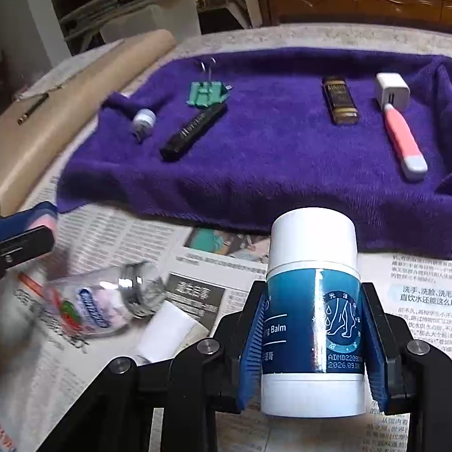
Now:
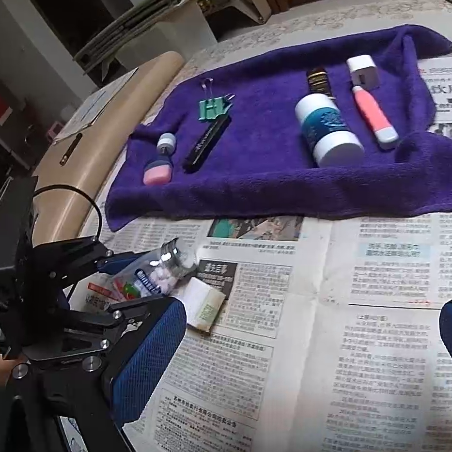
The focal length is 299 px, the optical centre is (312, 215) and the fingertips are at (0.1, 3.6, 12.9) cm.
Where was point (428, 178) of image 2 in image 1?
out of view
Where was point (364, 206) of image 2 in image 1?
[399, 241]
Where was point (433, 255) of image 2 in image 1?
out of view
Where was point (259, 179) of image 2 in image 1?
[278, 184]
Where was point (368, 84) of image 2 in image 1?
[397, 106]
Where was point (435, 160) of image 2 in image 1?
out of view
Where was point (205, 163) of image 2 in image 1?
[188, 153]
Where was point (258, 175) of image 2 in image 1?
[276, 178]
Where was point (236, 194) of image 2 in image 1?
[238, 196]
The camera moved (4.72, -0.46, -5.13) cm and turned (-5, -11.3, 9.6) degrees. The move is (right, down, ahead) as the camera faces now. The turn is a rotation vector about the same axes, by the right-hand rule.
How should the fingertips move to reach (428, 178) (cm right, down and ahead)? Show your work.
In image 1: out of view, so can't triangulate
Depth by eye ~ 18.0 cm
Right of the camera ~ 7.3 cm
Down from the camera ~ -2.4 cm
Offset = (right, down, depth) - fingertips = (7.3, -2.4, 18.0) - (0.1, 3.6, 12.9) = (7.2, -6.0, 5.1) cm
Between the fingers? no
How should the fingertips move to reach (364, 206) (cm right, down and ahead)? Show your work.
In image 1: (399, 241)
Lens distortion: small
Without the rotation = (399, 241) rotated by (5, 11.3, -9.6) degrees = (469, 195)
Parallax in x = 469 - 364 = 105 px
Pixels from centre = 469 - 312 = 157 px
Depth = (focal length * move right - pixels from centre * move ahead) / parallax = (299 * 4.72 - 157 * (-5.13)) / 105 = (1411.28 - (-805.41)) / 105 = 2216.69 / 105 = 21.1 cm
Right of the camera = (x - centre x) * depth / focal length = (364 - 312) * 21.1 / 299 = 3.7 cm
Down from the camera = (y - centre y) * depth / focal length = (206 - 215) * 21.1 / 299 = -0.6 cm
Offset = (right, down, depth) - fingertips = (3.7, -0.6, 21.1) - (0.1, 3.6, 12.9) = (3.6, -4.2, 8.2) cm
Between the fingers? no
